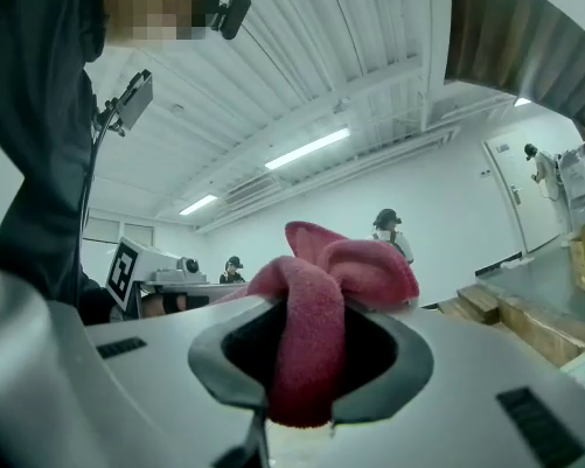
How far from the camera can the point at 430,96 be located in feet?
4.315

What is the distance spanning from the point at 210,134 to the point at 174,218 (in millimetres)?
2970

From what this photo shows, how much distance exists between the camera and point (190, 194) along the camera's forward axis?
3090 mm

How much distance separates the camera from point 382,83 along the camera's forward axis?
128.7 cm

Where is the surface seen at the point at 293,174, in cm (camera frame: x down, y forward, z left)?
(-117.7, 336.3, -1.1)

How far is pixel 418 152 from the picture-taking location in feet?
7.683

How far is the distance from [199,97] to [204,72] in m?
0.305

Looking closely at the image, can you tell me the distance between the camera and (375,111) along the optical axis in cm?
188.3

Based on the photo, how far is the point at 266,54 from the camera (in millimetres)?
1088

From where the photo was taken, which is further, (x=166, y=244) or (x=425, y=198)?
(x=166, y=244)

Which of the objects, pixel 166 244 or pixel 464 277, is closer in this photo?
pixel 464 277

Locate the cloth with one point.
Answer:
(331, 276)

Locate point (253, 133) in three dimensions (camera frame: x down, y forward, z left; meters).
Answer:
(-1.329, 2.121, 0.545)

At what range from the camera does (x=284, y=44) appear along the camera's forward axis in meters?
1.014

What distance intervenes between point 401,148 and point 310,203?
6.330ft

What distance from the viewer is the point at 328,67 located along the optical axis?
1258 mm

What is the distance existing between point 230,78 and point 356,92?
4.305 feet

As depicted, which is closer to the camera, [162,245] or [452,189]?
[452,189]
